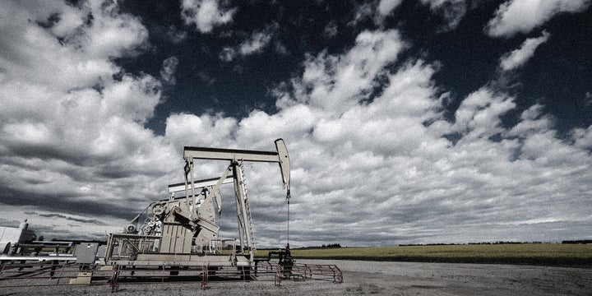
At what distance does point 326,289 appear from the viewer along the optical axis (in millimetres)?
11898

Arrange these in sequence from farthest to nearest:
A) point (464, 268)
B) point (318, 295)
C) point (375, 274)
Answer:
point (464, 268)
point (375, 274)
point (318, 295)

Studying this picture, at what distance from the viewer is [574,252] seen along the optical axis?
31.3 metres

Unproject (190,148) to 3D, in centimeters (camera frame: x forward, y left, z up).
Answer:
(1348, 481, -2)

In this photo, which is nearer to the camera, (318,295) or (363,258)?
(318,295)

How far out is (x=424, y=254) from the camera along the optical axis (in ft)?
136

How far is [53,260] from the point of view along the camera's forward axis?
2000cm

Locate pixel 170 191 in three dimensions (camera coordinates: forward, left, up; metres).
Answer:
(20.27, 8.59, -3.01)

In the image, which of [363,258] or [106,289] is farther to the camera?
[363,258]

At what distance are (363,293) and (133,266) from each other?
914cm

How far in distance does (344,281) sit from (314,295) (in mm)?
5570

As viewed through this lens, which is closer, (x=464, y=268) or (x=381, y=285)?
(x=381, y=285)

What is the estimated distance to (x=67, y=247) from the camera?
24250mm

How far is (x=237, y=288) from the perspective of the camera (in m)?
11.6

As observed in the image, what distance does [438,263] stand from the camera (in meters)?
35.3

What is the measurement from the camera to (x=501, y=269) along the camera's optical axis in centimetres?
2495

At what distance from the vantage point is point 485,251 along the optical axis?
133ft

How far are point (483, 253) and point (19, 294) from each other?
4367 cm

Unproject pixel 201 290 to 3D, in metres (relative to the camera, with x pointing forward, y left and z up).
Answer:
(10.82, 3.47, -5.22)

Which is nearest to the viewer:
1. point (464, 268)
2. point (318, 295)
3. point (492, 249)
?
point (318, 295)

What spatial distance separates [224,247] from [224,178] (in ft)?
13.9

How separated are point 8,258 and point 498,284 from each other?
24.3 m

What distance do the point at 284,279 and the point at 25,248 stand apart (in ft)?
71.5
